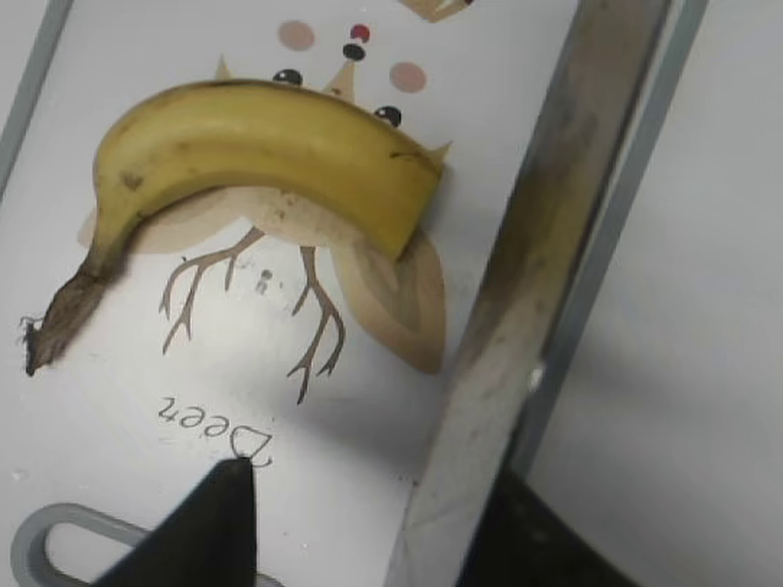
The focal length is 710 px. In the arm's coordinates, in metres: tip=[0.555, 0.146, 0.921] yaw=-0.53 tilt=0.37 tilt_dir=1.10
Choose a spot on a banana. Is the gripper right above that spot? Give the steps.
Banana: at (204, 136)
Where the gripper would land: (364, 416)
Error right in the image ≈ -0.051 m
Error up in the image ≈ 0.093 m
Image right, in the arm's axes = (cos(yaw), sin(yaw)) = (cos(-0.53), sin(-0.53)) = (0.863, -0.506)
Image up, in the arm's axes = (-sin(yaw), cos(yaw)) = (0.506, 0.863)
Move = error right × image right + error up × image up = -0.051 × (0.863, -0.506) + 0.093 × (0.506, 0.863) = (0.003, 0.106) m
Target = tip + move = (0.555, 0.146) + (0.003, 0.106) = (0.558, 0.252) m
Distance to move = √(0.003² + 0.106²) = 0.106 m
Lined up (within 0.02 m)? 0.106 ≥ 0.02, so no
